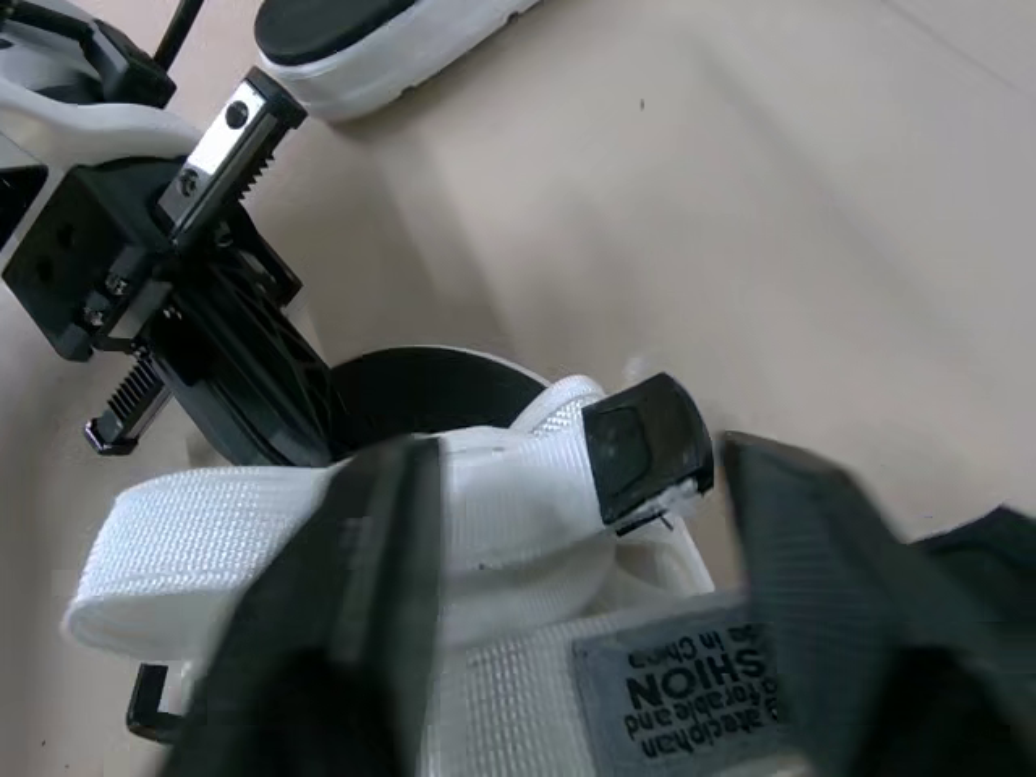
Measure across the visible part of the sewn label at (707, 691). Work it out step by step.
True size ~ 2.6 cm
Opposite edges: (585, 721), (773, 676)
Size in the image = sqrt((773 - 585)**2 + (721 - 676)**2) = 193 px
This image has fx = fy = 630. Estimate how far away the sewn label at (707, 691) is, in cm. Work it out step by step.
Depth = focal length * true size / size in the image = 630 * 2.6 / 193 = 8.5 cm
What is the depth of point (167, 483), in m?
0.109
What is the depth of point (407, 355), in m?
0.174
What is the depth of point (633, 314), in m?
0.170
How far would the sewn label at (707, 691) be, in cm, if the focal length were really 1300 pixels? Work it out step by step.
Depth = focal length * true size / size in the image = 1300 * 2.6 / 193 = 17.5 cm
